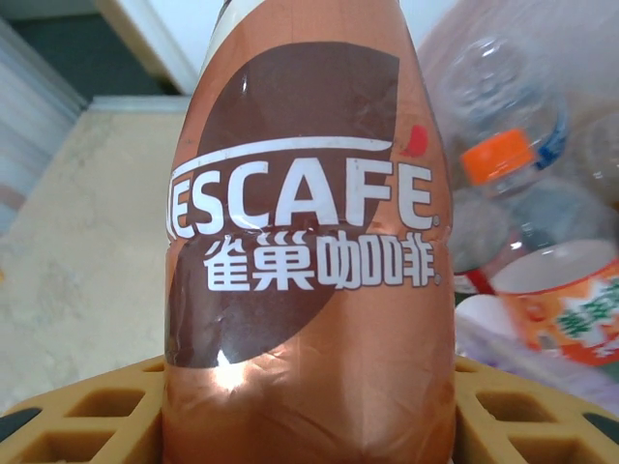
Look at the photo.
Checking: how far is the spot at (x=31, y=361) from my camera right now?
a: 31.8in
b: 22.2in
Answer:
b
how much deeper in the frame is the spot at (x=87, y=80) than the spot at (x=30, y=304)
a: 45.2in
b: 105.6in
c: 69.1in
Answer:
c
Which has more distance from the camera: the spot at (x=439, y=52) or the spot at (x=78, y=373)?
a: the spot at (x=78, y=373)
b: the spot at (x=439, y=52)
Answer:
a
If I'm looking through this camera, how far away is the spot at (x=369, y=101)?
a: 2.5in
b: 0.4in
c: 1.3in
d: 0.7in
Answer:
a
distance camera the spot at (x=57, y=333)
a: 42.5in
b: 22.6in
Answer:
b
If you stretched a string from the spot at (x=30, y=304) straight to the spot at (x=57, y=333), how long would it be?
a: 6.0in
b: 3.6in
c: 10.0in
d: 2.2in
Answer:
b
